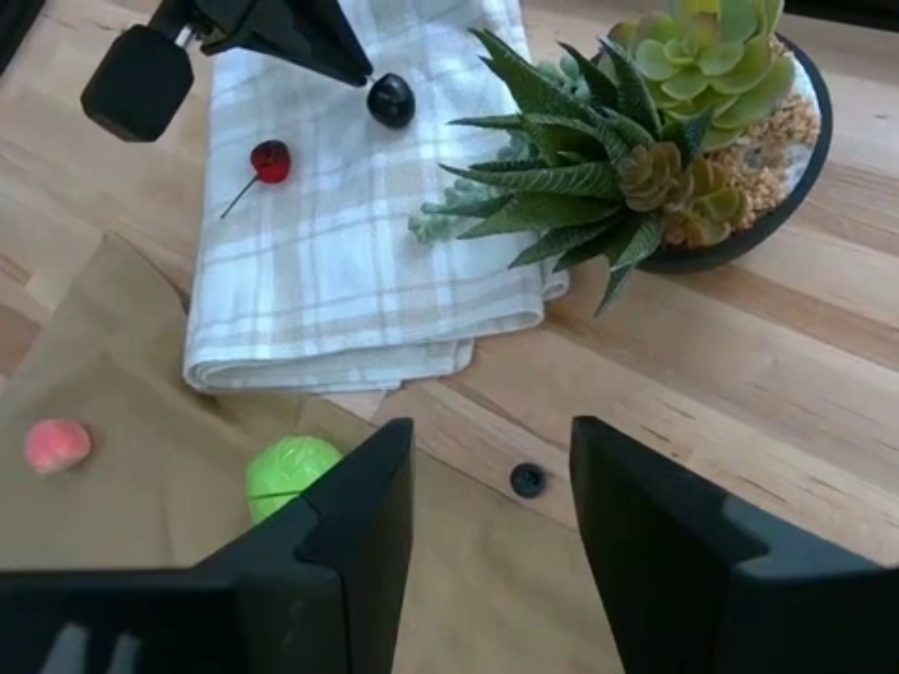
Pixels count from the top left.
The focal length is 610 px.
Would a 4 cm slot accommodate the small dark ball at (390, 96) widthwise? Yep
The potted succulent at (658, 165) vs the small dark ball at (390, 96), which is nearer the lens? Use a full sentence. Between the potted succulent at (658, 165) and the small dark ball at (390, 96), the lens is nearest to the potted succulent.
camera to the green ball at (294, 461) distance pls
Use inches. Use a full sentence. The green ball at (294, 461) appears at a camera distance of 11.1 in.
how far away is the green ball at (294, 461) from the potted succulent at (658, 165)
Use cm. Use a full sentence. The distance separating the potted succulent at (658, 165) and the green ball at (294, 461) is roughly 19.7 cm.
